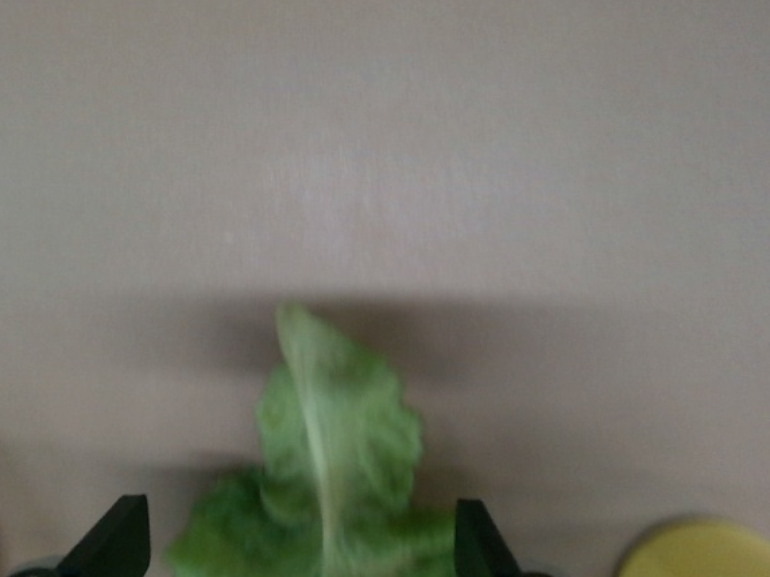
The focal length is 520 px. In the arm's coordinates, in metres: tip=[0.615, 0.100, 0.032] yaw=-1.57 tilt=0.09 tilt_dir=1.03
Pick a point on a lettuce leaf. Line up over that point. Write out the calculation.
Lettuce leaf: at (332, 494)
Spot straight below the gripper: (315, 485)
Error right in the picture ~ 0.006 m
Error up in the picture ~ -0.003 m
Picture right, in the arm's axes = (cos(yaw), sin(yaw)) = (cos(-1.57), sin(-1.57)) = (0.001, -1.000)
Picture up, in the arm's axes = (-sin(yaw), cos(yaw)) = (1.000, 0.001)
Move = error right * picture right + error up * picture up = 0.006 * (0.001, -1.000) + (-0.003) * (1.000, 0.001) = (-0.003, -0.006) m
Target = tip + move = (0.615, 0.100) + (-0.003, -0.006) = (0.612, 0.094) m
Length of the move = sqrt((-0.003)**2 + (-0.006)**2) = 0.007 m
Lined up already (within 0.02 m)? 0.007 < 0.02, so yes
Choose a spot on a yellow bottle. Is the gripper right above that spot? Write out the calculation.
Yellow bottle: at (696, 569)
Spot straight below the gripper: (315, 485)
Error right in the picture ~ 0.136 m
Error up in the picture ~ -0.033 m
Picture right, in the arm's axes = (cos(yaw), sin(yaw)) = (cos(-1.57), sin(-1.57)) = (0.001, -1.000)
Picture up, in the arm's axes = (-sin(yaw), cos(yaw)) = (1.000, 0.001)
Move = error right * picture right + error up * picture up = 0.136 * (0.001, -1.000) + (-0.033) * (1.000, 0.001) = (-0.033, -0.136) m
Target = tip + move = (0.615, 0.100) + (-0.033, -0.136) = (0.582, -0.036) m
Length of the move = sqrt((-0.033)**2 + (-0.136)**2) = 0.140 m
Lined up (within 0.02 m)? 0.140 >= 0.02, so no
